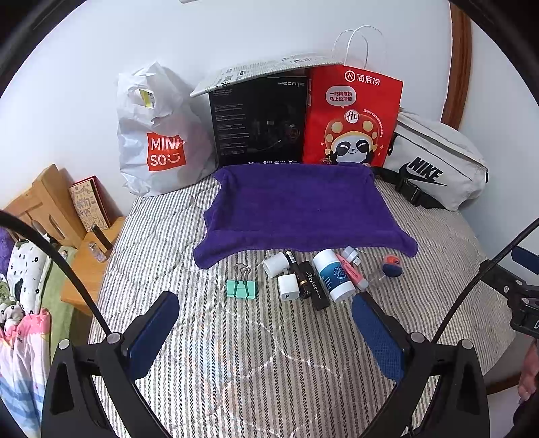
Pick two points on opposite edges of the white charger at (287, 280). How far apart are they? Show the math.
Actual span ≈ 4.6 cm
Endpoints: (285, 269), (291, 300)
Span in the image = √((291 − 285)² + (300 − 269)²) = 32 px
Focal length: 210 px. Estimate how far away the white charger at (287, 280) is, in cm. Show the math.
Depth = focal length × actual span ÷ span in the image = 210 × 4.6 ÷ 32 = 30.2 cm
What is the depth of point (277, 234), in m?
0.319
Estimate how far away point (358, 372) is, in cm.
20.7
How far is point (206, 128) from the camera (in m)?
0.417
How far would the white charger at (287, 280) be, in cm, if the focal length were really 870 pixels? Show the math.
Depth = focal length × actual span ÷ span in the image = 870 × 4.6 ÷ 32 = 125.1 cm
